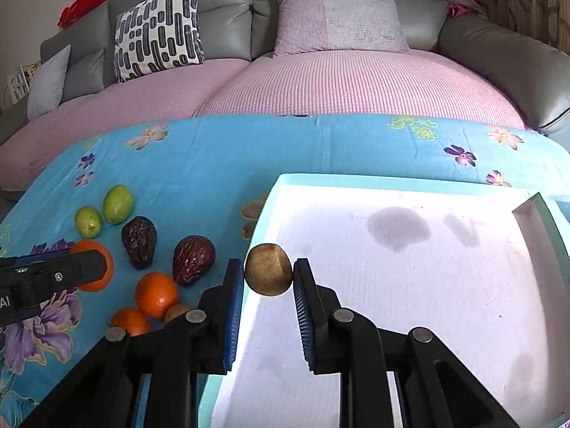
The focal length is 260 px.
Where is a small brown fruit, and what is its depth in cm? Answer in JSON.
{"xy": [268, 275], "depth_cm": 11.4}
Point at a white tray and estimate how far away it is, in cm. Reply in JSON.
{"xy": [395, 269], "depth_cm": 18.4}
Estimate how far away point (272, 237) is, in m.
0.218
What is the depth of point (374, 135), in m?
0.323
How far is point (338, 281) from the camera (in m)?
0.188
